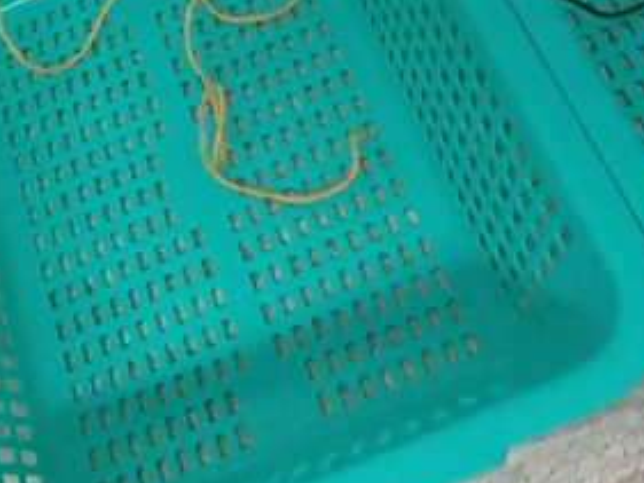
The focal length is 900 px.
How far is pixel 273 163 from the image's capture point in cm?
40.4

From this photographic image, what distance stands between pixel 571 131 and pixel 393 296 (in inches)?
4.85

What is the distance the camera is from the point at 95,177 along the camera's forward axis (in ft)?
1.372

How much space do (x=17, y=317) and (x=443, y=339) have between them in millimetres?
187

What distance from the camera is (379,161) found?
0.395 meters

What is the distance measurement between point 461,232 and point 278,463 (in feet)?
0.389

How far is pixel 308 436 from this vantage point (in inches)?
14.16

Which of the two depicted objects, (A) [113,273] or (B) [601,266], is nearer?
(B) [601,266]

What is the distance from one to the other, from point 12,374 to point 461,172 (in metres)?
0.204

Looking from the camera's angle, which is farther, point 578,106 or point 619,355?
point 578,106

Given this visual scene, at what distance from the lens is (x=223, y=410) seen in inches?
14.51

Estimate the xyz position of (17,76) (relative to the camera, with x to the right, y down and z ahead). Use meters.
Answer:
(-0.156, -0.085, 0.449)

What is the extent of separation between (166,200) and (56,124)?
2.97 inches

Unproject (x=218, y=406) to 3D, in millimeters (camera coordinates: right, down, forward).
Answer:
(-43, 68, 370)

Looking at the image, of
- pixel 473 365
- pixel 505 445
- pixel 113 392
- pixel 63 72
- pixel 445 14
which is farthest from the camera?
pixel 63 72

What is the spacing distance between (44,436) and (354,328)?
5.41 inches

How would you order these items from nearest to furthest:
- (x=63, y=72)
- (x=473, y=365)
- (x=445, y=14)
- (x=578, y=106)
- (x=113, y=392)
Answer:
(x=578, y=106), (x=445, y=14), (x=473, y=365), (x=113, y=392), (x=63, y=72)

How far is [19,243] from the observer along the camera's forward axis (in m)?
0.412

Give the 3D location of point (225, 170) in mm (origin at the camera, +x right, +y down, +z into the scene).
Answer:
(-44, -33, 407)

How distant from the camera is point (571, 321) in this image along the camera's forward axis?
11.28 inches

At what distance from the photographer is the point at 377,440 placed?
1.100 feet

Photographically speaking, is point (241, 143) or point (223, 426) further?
point (241, 143)

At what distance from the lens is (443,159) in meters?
0.369
